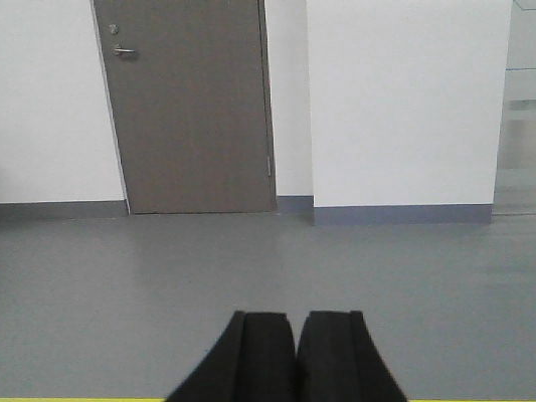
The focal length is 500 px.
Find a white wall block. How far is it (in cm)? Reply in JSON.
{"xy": [407, 101], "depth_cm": 250.5}
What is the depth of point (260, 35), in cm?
267.7
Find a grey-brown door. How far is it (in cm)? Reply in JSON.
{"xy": [186, 106], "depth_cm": 282.1}
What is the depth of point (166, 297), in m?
2.044
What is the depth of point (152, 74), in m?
2.773
